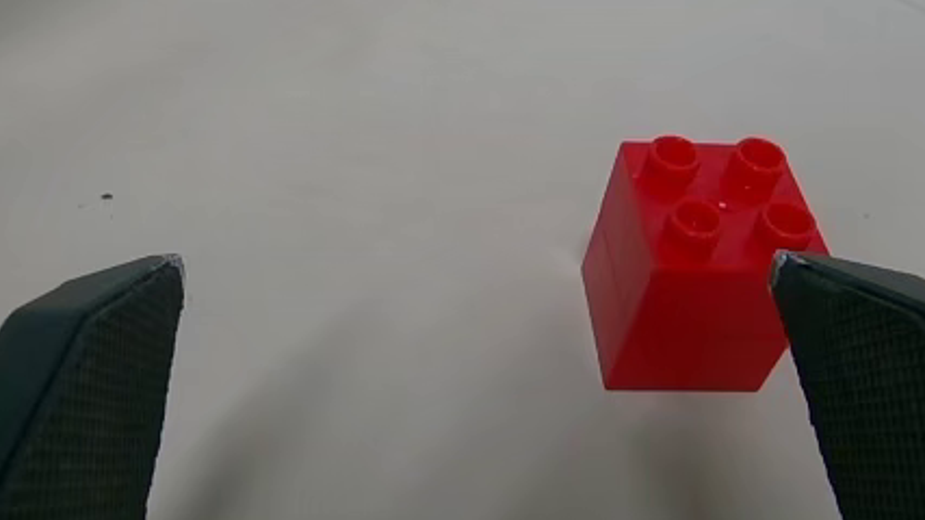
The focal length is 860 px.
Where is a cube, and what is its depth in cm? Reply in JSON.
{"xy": [700, 263], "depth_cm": 13.0}
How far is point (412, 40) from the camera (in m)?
0.226
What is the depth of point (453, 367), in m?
0.154
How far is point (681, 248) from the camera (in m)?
0.131
